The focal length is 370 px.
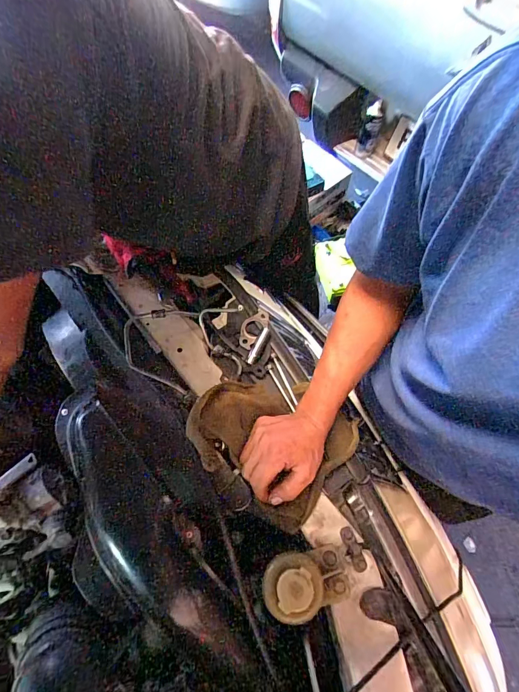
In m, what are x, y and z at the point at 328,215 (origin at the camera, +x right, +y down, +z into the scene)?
(0.353, -0.674, 1.908)

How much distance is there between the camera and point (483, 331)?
0.825ft

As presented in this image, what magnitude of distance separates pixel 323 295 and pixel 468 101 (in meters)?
1.471

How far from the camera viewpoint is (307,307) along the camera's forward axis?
0.864m

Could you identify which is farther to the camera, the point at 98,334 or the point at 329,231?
the point at 329,231

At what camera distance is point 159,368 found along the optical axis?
534 mm

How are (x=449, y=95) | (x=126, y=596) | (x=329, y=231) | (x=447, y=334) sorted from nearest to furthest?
(x=449, y=95) → (x=447, y=334) → (x=126, y=596) → (x=329, y=231)

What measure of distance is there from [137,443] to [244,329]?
0.787 feet

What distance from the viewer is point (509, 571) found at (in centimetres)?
143.5

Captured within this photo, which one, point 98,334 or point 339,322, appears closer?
point 339,322

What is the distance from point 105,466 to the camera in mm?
470

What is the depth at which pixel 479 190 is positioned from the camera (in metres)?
0.223

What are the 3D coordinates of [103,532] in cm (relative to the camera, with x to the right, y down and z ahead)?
(-18.4, 22.0, 43.8)

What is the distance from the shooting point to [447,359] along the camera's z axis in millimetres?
298

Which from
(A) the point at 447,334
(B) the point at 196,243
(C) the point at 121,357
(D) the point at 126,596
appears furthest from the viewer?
(B) the point at 196,243

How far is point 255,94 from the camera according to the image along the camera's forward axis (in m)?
0.486

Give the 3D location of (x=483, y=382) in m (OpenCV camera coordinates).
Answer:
(0.159, 0.026, 0.263)

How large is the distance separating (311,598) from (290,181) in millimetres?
595

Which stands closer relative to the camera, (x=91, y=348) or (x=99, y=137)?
(x=99, y=137)

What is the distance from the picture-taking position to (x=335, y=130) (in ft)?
4.469

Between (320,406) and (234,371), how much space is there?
0.153 meters

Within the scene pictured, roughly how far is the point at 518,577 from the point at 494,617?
174 millimetres

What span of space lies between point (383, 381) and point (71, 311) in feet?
1.555
